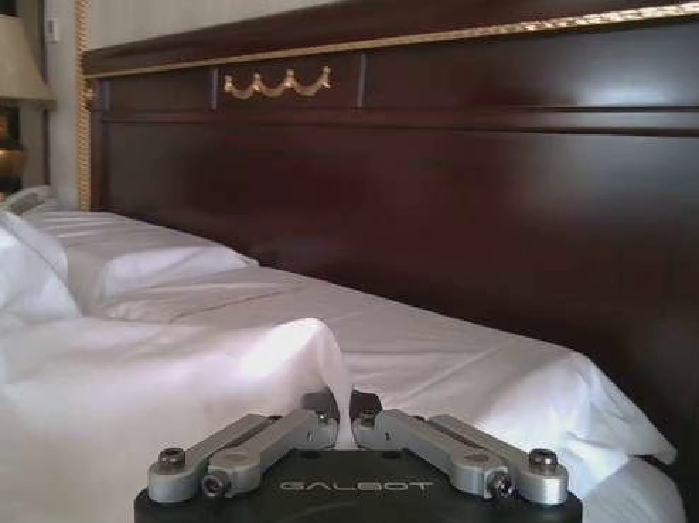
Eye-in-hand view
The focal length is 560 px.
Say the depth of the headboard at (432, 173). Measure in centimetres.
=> roughly 95.1 centimetres
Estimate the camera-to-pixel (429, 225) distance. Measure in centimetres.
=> roughly 96.7 centimetres
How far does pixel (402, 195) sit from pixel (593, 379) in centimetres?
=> roughly 45.6 centimetres
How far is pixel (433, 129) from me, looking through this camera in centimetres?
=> roughly 94.0 centimetres
